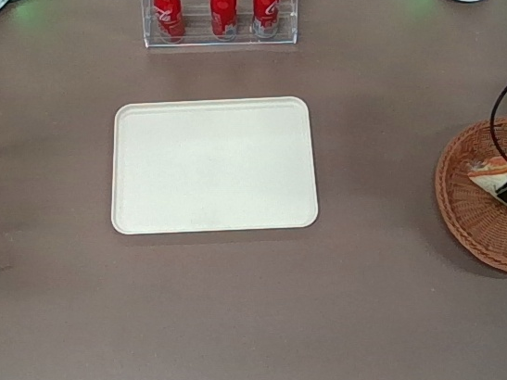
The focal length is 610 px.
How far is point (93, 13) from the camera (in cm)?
129.8
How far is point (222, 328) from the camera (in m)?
1.033
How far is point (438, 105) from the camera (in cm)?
117.4
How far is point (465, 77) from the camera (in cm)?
119.4
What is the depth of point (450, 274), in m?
1.052
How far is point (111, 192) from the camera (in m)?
1.137
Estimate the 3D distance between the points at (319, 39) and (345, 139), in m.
0.226
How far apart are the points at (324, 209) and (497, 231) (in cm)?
29.5
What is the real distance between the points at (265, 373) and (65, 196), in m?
0.480
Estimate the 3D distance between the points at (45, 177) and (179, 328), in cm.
38.2
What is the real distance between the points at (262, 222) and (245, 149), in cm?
14.8
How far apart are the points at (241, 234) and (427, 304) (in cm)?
33.8
